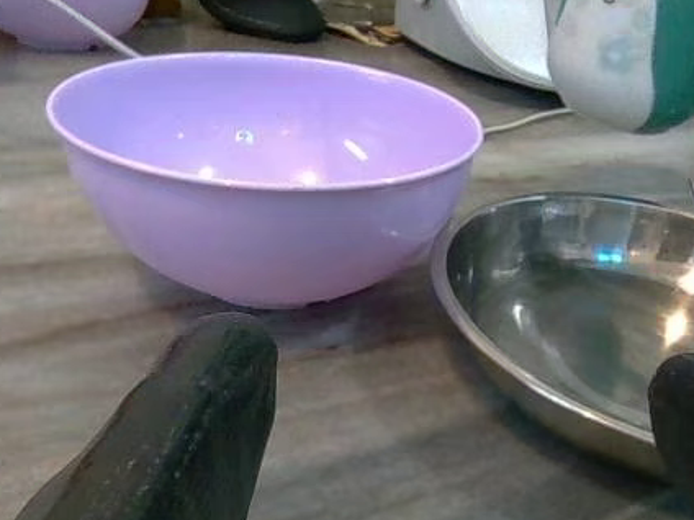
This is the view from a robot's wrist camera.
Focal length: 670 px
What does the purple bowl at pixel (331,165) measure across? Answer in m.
0.117m

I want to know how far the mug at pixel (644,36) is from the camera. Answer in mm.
254mm

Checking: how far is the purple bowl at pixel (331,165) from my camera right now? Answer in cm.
27.9cm

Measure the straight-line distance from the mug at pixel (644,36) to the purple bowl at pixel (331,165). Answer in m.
0.134m

